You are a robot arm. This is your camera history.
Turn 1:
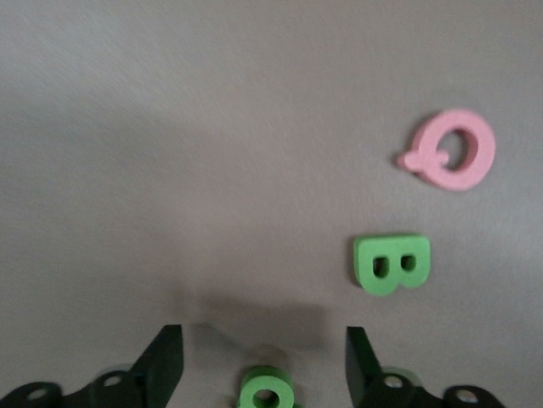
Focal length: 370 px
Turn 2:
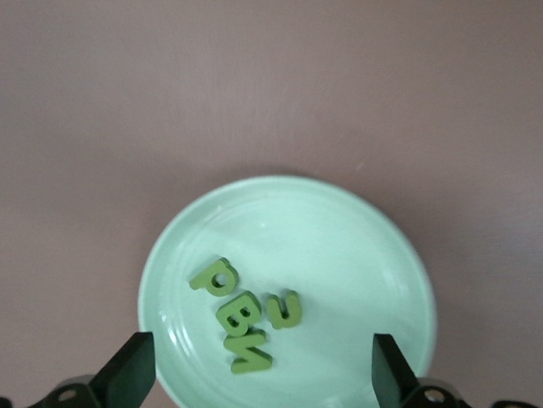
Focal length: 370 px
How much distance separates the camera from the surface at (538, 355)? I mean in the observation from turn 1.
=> 6.7 inches
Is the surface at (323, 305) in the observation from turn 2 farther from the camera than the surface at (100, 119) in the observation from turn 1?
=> yes
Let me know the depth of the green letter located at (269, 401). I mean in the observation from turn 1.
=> 6.6 inches
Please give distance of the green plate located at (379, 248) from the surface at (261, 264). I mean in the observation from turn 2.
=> 3.3 inches
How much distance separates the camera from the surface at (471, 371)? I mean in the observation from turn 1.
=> 6.7 inches
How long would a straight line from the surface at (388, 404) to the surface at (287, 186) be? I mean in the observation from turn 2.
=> 5.7 inches
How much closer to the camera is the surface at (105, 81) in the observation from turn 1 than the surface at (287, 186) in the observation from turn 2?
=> 3.3 inches
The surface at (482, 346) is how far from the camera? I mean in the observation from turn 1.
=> 6.6 inches
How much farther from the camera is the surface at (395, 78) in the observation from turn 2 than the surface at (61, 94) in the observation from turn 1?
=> 3.3 inches
